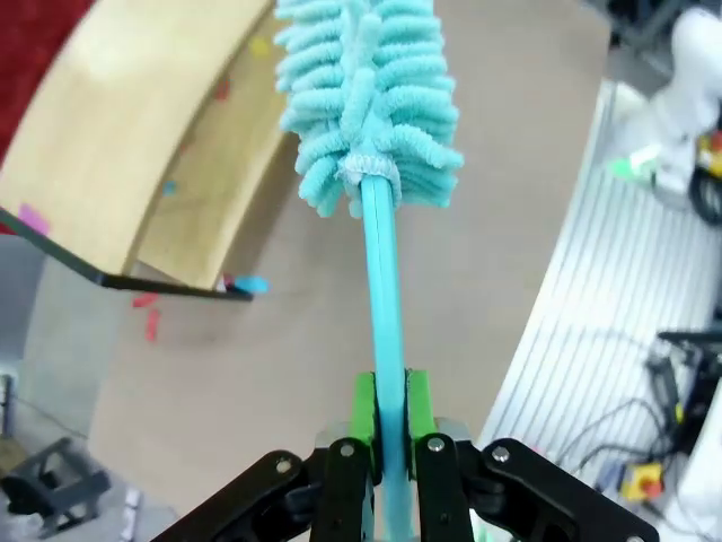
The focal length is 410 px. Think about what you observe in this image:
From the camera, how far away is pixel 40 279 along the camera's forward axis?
152.1cm

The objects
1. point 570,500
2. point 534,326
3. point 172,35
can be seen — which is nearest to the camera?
point 570,500

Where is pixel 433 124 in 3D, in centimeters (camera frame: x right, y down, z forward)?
(2.2, -5.7, 13.5)

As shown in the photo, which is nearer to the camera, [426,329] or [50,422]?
[426,329]

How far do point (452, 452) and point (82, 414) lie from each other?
2026 millimetres

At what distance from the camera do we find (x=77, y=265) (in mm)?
234

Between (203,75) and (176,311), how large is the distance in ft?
1.399

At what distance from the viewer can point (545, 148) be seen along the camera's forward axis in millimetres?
601

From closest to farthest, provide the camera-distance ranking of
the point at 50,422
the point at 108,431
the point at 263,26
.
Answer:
the point at 263,26 < the point at 108,431 < the point at 50,422

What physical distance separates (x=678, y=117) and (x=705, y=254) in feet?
1.218

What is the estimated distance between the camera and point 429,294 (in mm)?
588

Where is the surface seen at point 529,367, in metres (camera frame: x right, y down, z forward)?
(0.299, 0.150, 0.719)

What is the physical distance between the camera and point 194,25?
0.263 m

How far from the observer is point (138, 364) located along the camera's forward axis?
1.931ft

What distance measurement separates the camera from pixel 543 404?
28.11 inches

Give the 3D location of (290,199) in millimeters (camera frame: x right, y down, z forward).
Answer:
(-121, -134, 600)

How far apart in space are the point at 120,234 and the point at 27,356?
80.86 inches

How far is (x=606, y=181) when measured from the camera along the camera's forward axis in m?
0.741

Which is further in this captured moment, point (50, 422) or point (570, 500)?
point (50, 422)

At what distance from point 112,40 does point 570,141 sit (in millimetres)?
660

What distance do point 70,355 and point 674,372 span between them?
2201mm

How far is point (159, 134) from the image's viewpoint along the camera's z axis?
0.842 ft
